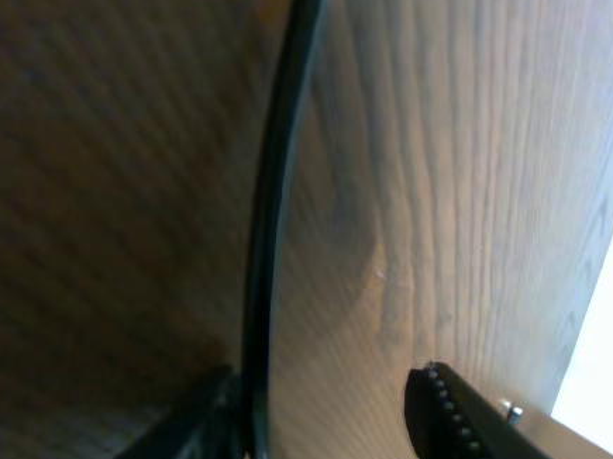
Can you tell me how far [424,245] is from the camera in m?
0.143

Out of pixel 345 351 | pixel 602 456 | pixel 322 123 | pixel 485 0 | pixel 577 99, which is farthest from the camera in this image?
pixel 602 456

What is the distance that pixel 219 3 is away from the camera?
0.063m

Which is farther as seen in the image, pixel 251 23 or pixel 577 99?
pixel 577 99

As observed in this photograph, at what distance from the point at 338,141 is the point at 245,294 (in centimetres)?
3.6

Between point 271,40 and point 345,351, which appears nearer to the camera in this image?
point 271,40

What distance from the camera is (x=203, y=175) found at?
2.89 inches

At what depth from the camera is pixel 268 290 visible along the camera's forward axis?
0.091 meters

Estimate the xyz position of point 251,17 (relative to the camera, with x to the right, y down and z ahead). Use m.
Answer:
(-0.008, -0.031, 0.068)

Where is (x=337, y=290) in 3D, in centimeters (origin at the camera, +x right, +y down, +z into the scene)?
(0.8, 1.6, 11.7)

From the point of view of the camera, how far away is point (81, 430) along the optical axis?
0.251 ft

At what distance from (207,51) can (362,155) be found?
45 millimetres

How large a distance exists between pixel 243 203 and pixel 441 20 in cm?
6.3

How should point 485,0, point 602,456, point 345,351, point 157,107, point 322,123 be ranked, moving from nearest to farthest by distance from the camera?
point 157,107
point 322,123
point 485,0
point 345,351
point 602,456

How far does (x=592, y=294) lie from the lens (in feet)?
1.977

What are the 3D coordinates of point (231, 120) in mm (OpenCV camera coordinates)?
(-12, -17, 73)

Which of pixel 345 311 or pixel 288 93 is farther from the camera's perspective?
pixel 345 311

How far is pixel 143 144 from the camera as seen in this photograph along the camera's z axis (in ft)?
0.210

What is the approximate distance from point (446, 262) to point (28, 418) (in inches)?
5.16

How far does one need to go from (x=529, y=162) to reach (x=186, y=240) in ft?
0.520

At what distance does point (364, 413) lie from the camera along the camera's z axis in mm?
165

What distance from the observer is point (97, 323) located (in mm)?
71
